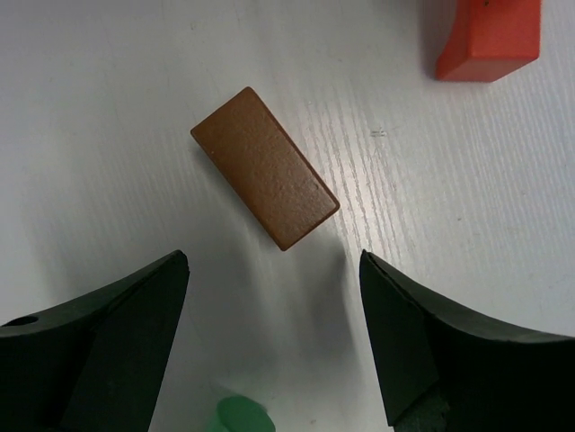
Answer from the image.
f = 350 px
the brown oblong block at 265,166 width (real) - 3 centimeters
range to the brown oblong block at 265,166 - 14 centimeters
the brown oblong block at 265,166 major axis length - 6 centimeters
